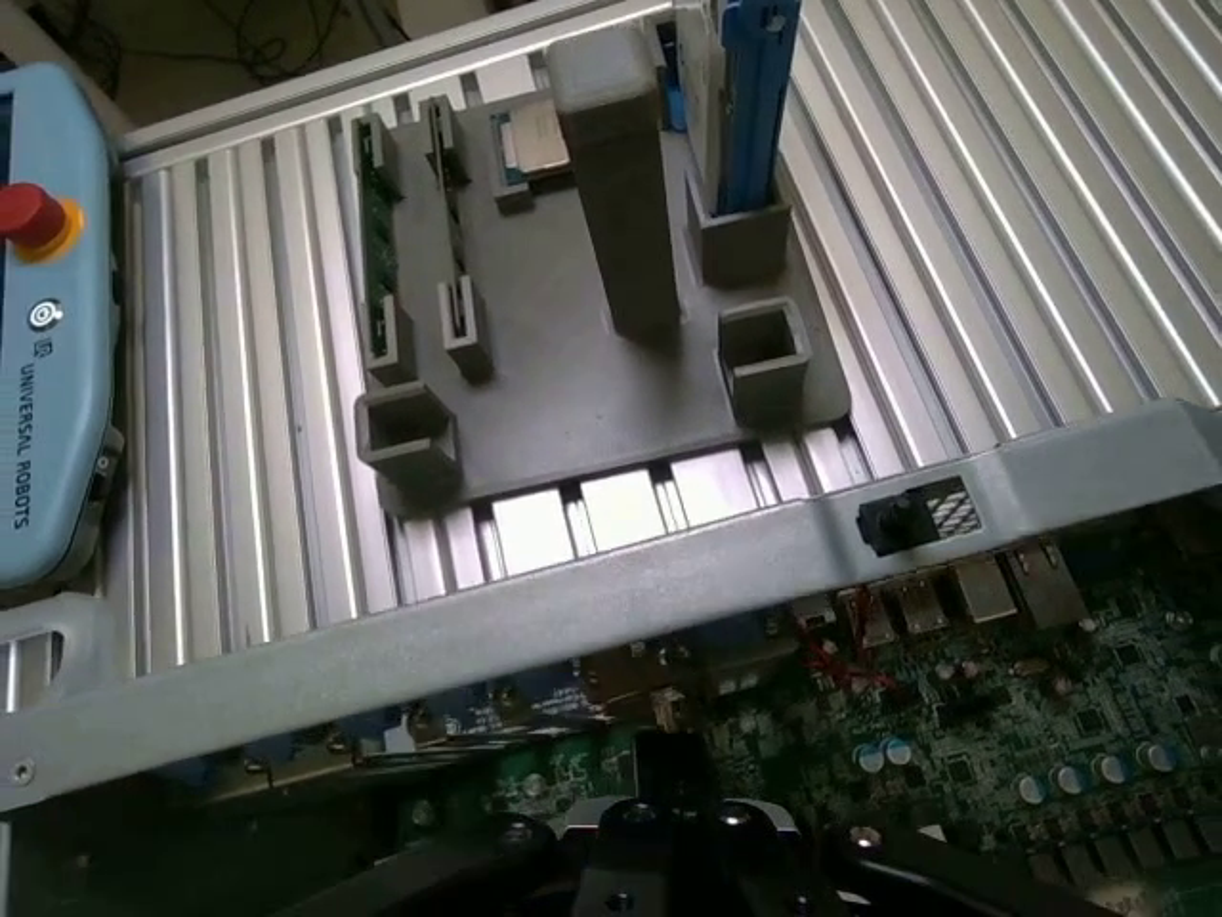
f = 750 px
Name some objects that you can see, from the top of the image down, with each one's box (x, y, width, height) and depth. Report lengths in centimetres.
blue plastic part: [718, 0, 82, 216], 23.6 cm
blue plastic part: [657, 21, 30, 113], 37.0 cm
gray rectangular block: [548, 29, 132, 309], 21.3 cm
blue plastic part: [0, 63, 115, 527], 34.7 cm
gray rectangular block: [420, 96, 50, 89], 37.2 cm
small green circuit board: [355, 118, 46, 239], 37.7 cm
gray rectangular block: [685, 172, 105, 116], 32.9 cm
gray rectangular block: [437, 275, 58, 109], 33.3 cm
gray rectangular block: [361, 294, 55, 92], 33.2 cm
gray rectangular block: [718, 298, 92, 130], 31.4 cm
gray rectangular block: [355, 382, 107, 124], 32.3 cm
gray metal bracket: [0, 401, 1222, 409], 12.7 cm
green circuit board: [403, 533, 819, 382], 24.3 cm
gray metal bracket: [0, 592, 122, 109], 18.2 cm
blue plastic part: [336, 707, 65, 32], 16.1 cm
small green circuit board: [401, 724, 237, 120], 26.6 cm
blue plastic part: [242, 734, 52, 32], 16.1 cm
blue plastic part: [155, 758, 59, 31], 16.3 cm

